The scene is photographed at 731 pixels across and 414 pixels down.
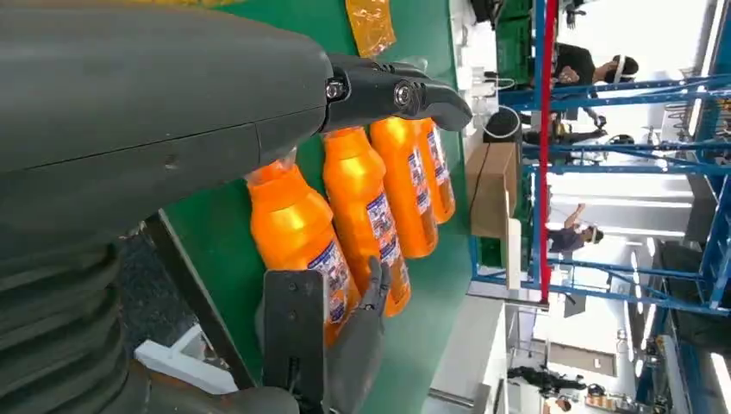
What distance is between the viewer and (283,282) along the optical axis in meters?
0.299

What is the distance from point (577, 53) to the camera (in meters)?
2.342

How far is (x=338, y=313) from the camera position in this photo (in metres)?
0.379

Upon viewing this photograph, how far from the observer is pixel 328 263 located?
14.20 inches
